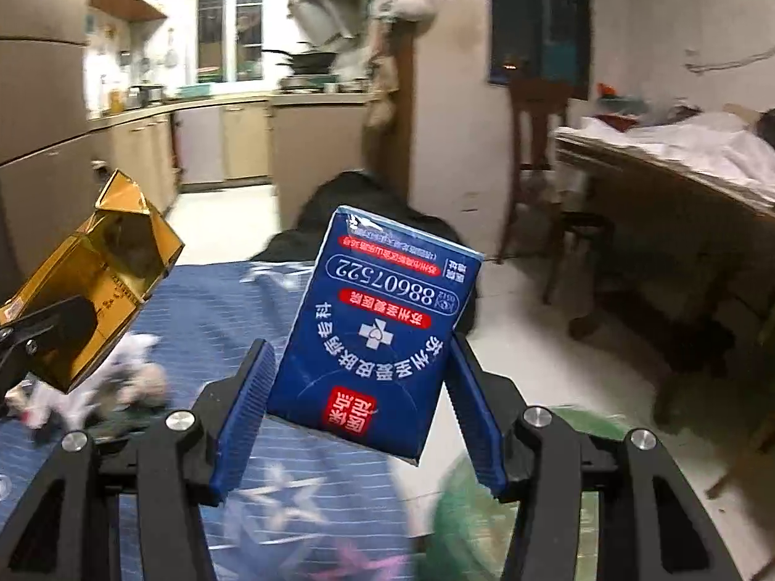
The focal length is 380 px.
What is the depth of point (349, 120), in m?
1.73
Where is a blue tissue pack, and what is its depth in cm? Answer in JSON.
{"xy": [362, 366], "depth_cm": 10.3}
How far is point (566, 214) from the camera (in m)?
1.40
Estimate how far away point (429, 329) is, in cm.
10.7
